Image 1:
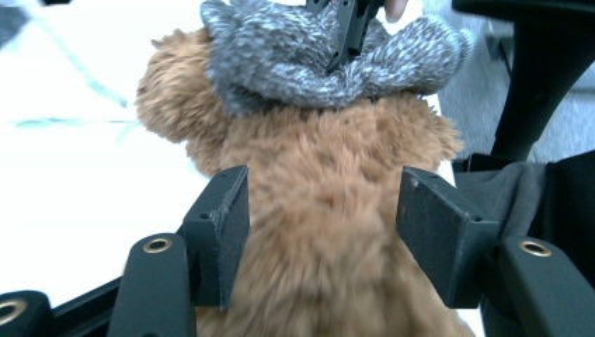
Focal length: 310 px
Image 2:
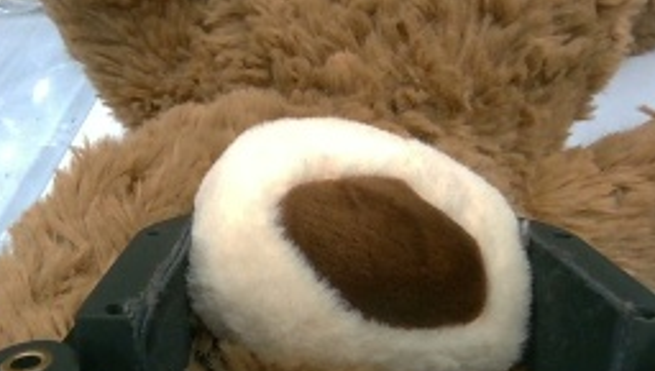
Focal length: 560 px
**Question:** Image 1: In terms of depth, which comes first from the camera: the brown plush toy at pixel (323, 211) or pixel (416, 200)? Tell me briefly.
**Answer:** Pixel (416, 200) sits closer.

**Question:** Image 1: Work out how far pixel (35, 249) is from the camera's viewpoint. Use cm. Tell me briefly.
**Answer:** Maybe 24.6 centimeters.

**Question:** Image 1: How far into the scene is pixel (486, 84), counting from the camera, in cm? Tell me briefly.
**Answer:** Close to 117.3 centimeters.

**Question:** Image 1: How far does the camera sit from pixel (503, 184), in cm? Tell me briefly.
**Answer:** It's 35.4 centimeters away.

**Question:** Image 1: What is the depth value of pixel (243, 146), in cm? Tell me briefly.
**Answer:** Pixel (243, 146) sits about 17.2 centimeters away.

